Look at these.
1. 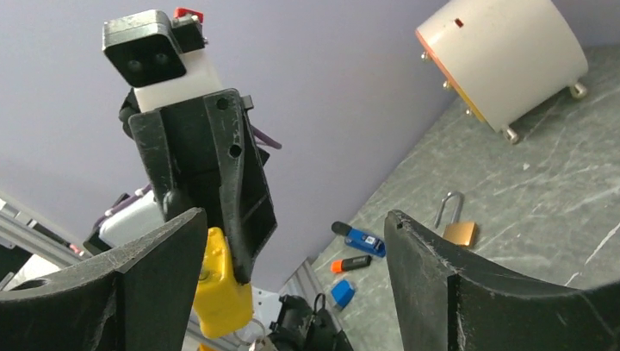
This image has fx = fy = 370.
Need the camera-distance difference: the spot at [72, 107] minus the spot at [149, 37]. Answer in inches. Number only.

22.0

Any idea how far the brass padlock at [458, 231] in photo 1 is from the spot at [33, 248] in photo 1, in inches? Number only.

33.0

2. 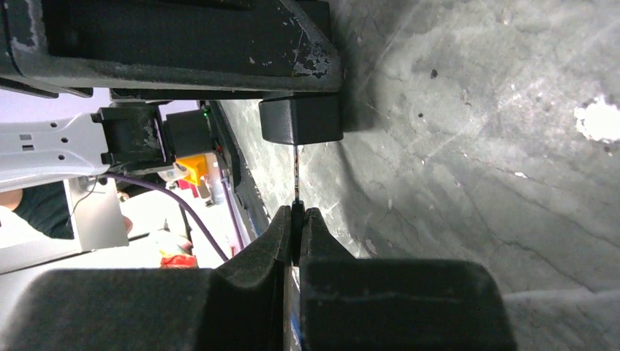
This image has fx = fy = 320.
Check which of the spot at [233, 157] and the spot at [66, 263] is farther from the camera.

spot at [66, 263]

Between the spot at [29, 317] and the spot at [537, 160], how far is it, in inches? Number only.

3.2

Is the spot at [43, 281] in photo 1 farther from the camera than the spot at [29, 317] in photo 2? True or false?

true

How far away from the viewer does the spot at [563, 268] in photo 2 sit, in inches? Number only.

2.5

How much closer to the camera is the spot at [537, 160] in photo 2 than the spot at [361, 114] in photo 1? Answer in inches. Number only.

32.8

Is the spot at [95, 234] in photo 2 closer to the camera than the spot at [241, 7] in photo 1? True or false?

false

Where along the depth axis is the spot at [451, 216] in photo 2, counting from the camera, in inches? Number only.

3.5

